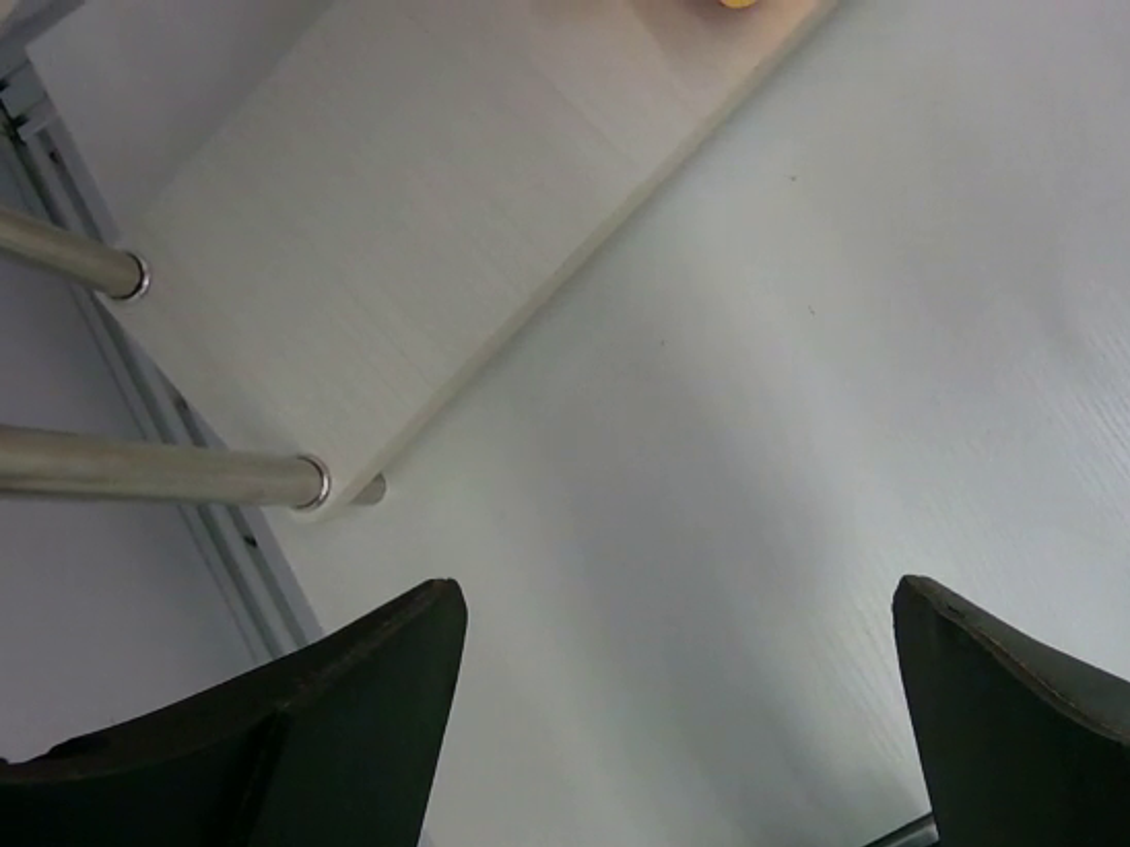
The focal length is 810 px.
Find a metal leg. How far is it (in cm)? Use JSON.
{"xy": [56, 464], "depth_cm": 26.8}
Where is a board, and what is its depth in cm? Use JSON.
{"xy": [434, 159], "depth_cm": 42.2}
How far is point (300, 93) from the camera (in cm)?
43.4
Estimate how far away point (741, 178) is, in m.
0.461
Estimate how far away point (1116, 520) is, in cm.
42.8
